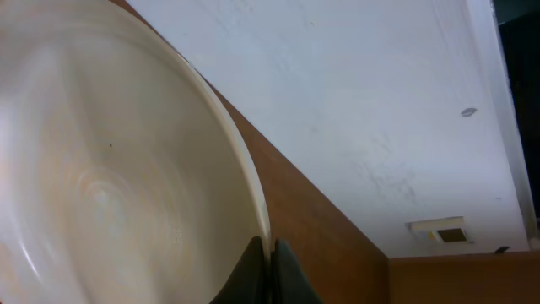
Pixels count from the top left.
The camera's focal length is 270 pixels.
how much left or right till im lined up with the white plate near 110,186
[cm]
Something like 6.6 cm left.
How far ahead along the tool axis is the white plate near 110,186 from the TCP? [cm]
Around 2.6 cm forward.
